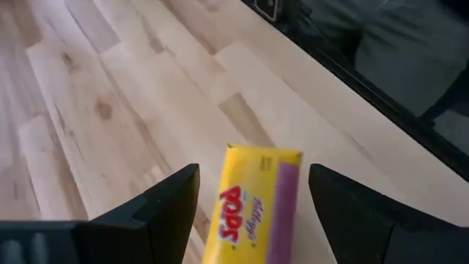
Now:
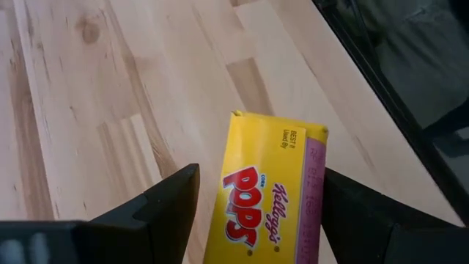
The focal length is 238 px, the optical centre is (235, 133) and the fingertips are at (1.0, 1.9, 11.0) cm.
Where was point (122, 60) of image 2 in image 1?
[134, 125]
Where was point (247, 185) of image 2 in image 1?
[233, 198]
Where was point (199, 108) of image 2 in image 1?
[203, 146]
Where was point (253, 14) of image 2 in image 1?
[230, 56]
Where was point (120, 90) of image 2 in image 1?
[138, 150]
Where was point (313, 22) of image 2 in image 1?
[284, 48]
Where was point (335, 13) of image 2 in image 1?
[301, 34]
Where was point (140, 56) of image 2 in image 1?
[147, 117]
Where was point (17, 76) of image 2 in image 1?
[59, 163]
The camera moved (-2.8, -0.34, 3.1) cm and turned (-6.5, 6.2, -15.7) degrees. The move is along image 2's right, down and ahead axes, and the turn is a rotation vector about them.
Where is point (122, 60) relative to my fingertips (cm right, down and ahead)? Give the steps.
Same point in image 1: (134, 125)
Lens distortion: small
Corrected for the turn = (134, 125) rotated by (6.5, -6.2, 15.7) degrees = (111, 64)
Parallax in x = 111 − 122 = -11 px
Pixels from centre = 111 − 235 = -124 px
Depth = (focal length × move right − pixels from centre × move ahead) / parallax = (238 × (-2.8) − (-124) × 3.1) / (-11) = (-666.4 − (-384.4)) / (-11) = -282 / (-11) = 25.6 cm
Right of the camera ≈ -12.3 cm
Down from the camera ≈ -7.9 cm
Offset = (right, down, depth) − fingertips = (-12.3, -7.9, 25.6) − (1.0, 1.9, 11.0) = (-13.3, -9.8, 14.6) cm
Between the fingers? no
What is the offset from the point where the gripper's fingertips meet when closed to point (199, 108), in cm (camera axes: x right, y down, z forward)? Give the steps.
Same point in image 1: (203, 146)
Lens distortion: small
Corrected for the turn = (203, 146) rotated by (6.5, -6.2, 15.7) degrees = (178, 106)
Parallax in x = 178 − 199 = -21 px
Pixels from centre = 178 − 235 = -57 px
Depth = (focal length × move right − pixels from centre × move ahead) / parallax = (238 × (-2.8) − (-57) × 3.1) / (-21) = (-666.4 − (-176.7)) / (-21) = -489.7 / (-21) = 23.3 cm
Right of the camera = (x − centre x) × depth / focal length = (199 − 235) × 23.3 / 238 = -3.5 cm
Down from the camera = (y − centre y) × depth / focal length = (108 − 133) × 23.3 / 238 = -2.4 cm
Offset = (right, down, depth) − fingertips = (-3.5, -2.4, 23.3) − (1.0, 1.9, 11.0) = (-4.5, -4.3, 12.3) cm
Between the fingers? no
